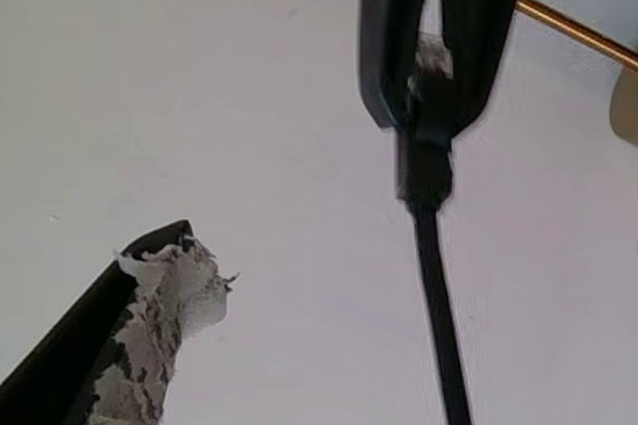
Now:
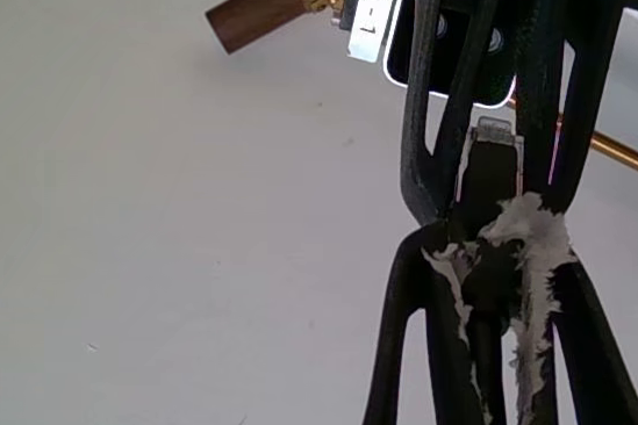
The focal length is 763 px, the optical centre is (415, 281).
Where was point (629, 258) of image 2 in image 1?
[565, 124]
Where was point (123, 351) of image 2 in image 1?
[86, 222]
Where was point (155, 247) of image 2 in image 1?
[108, 122]
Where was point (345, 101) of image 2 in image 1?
out of view
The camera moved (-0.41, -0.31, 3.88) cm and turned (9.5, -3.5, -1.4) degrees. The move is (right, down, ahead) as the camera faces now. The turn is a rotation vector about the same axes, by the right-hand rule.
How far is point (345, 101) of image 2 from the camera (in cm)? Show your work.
Same point in image 1: out of view, so can't triangulate
Estimated depth ≈ 60.0 cm
